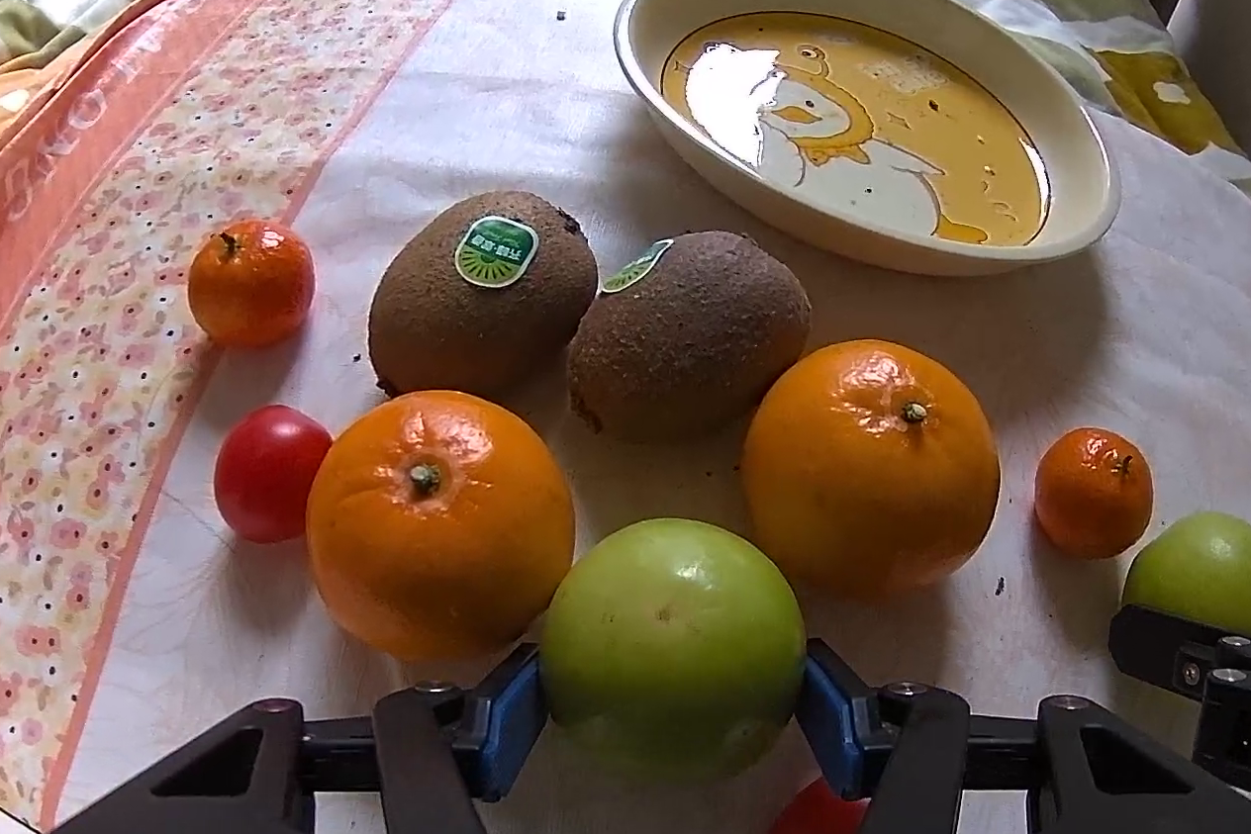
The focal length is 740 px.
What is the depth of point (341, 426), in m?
0.186
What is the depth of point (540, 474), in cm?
15.0
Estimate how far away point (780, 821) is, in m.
0.147
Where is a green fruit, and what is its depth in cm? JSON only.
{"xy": [675, 633], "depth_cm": 11.9}
